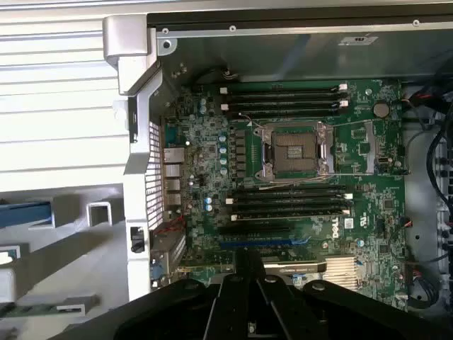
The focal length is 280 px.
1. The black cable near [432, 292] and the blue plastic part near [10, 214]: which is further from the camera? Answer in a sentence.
The black cable is further away.
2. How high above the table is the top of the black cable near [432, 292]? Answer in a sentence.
It reaches 1.8 cm.
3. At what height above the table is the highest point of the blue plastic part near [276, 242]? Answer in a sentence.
Its top is 2.7 cm up.
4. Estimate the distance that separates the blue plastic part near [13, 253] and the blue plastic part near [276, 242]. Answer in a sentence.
My estimate is 34.4 cm.
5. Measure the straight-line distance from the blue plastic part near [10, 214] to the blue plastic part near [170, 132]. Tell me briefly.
19.1 cm or so.
